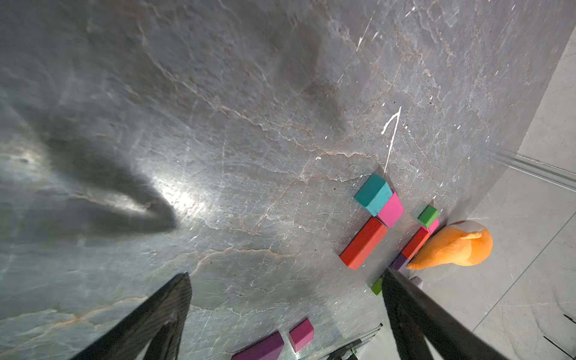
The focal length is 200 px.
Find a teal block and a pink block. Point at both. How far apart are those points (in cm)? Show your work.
Teal block: pixel (373, 196), depth ≈ 18.0 cm
Pink block: pixel (391, 213), depth ≈ 21.9 cm
Difference in the image plane ≈ 4.2 cm
Depth difference = 21.9 − 18.0 = 3.9 cm
Distance = √(difference in the image plane² + depth difference²) = √(4.2² + 3.9²) = 5.7 cm
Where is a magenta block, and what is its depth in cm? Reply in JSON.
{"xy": [274, 345], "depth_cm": 22.6}
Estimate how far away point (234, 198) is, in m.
0.12
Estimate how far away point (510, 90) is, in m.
0.30
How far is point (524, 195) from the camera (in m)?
0.64
